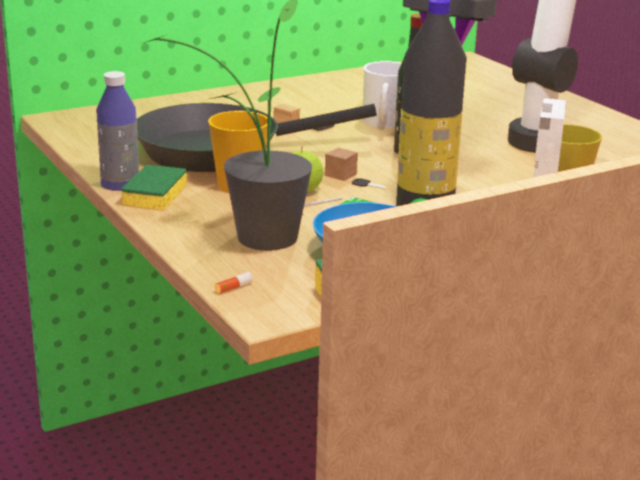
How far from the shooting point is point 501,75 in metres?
2.309

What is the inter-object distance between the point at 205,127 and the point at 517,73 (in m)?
0.542

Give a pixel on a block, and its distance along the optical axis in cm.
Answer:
[341, 164], 175.2 cm

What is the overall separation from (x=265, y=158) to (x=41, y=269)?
79.7 cm

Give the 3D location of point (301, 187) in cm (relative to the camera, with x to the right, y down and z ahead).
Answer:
(-2.5, -7.0, 149.5)

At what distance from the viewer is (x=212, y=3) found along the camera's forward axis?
6.923 ft

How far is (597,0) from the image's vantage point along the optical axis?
5980 millimetres

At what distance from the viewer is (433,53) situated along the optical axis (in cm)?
153.7

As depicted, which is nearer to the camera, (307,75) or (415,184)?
(415,184)

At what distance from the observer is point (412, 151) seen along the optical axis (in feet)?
5.247

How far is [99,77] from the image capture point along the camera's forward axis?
205.2 cm

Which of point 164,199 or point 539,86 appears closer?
point 164,199

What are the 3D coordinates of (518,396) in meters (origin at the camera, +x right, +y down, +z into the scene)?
(0.226, 0.178, 1.273)

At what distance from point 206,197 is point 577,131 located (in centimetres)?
58.6

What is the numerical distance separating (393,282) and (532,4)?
502.5 cm

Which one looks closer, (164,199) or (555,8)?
(164,199)

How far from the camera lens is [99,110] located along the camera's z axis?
1659 millimetres

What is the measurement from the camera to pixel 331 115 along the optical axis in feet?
6.123

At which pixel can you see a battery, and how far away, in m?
(233, 282), 1.413 m
